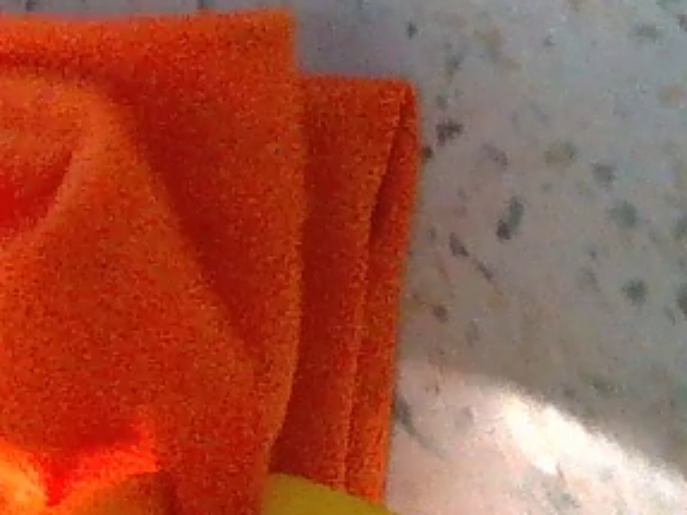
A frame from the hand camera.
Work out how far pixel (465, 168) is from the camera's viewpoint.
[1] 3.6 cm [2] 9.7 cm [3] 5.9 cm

[2]

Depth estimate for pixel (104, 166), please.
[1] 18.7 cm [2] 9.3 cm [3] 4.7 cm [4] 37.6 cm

[2]

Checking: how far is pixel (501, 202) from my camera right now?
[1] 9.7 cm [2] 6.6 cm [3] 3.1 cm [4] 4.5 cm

[1]

